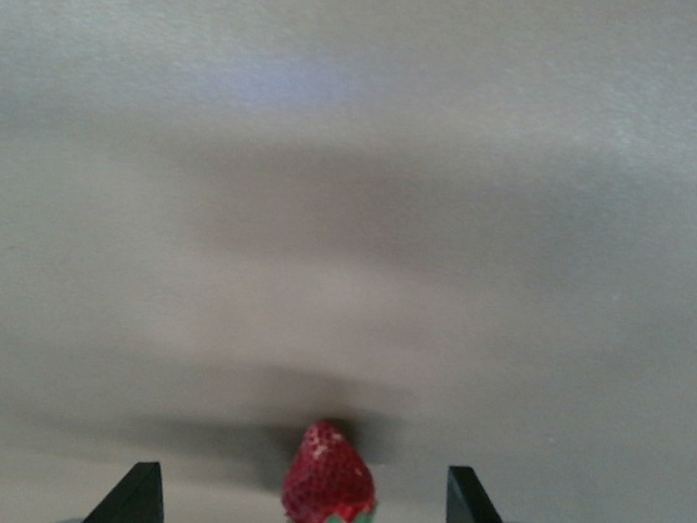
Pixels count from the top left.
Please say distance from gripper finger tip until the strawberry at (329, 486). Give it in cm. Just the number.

1.7

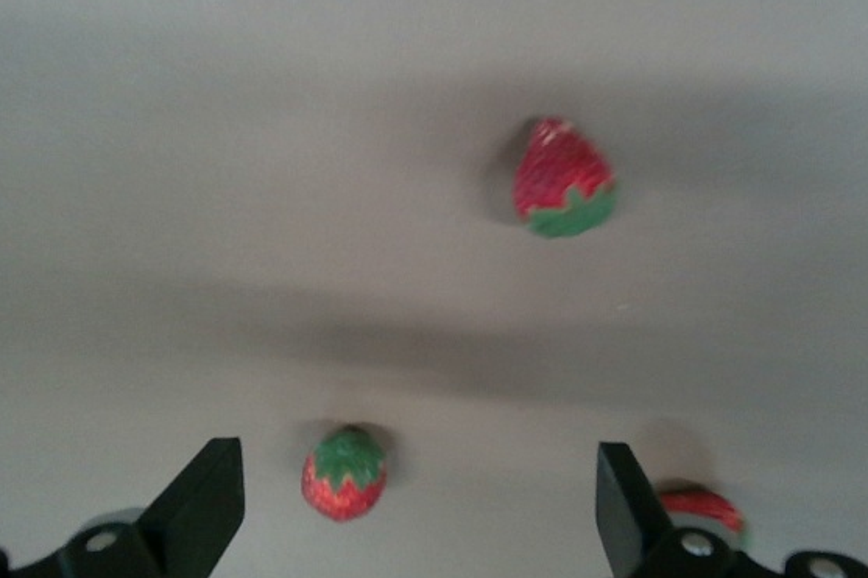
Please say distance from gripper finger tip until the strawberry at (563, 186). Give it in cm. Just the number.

8.5

